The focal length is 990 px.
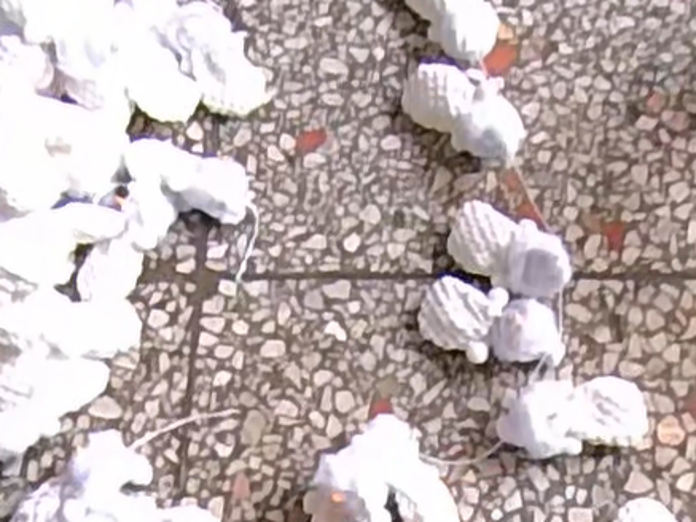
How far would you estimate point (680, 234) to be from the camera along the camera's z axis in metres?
0.651

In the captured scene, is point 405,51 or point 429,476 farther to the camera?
point 405,51

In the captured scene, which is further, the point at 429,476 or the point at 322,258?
the point at 322,258

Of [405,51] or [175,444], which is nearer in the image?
[175,444]

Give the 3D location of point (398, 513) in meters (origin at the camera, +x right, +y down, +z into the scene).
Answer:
(0.030, 0.146, 0.572)

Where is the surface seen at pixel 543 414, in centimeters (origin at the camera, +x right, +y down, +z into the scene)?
(11.6, 9.1, 57.6)

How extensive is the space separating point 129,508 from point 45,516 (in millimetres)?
48

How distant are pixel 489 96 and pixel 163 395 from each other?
29.4 cm

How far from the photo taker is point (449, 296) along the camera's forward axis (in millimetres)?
622

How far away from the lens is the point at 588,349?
62.5 cm

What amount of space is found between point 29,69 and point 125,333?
7.10 inches

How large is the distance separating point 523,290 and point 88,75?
0.314m

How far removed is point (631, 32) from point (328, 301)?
0.300m

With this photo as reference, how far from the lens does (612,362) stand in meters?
0.621

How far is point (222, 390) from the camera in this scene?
641 millimetres

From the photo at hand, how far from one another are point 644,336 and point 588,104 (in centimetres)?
17.5

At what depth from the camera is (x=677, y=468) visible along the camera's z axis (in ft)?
1.938

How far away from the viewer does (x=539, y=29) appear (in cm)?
72.2

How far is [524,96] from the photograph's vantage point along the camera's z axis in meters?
0.701

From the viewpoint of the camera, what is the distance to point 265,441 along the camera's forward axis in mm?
626

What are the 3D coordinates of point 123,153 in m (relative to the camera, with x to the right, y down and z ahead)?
(-0.152, -0.073, 0.687)
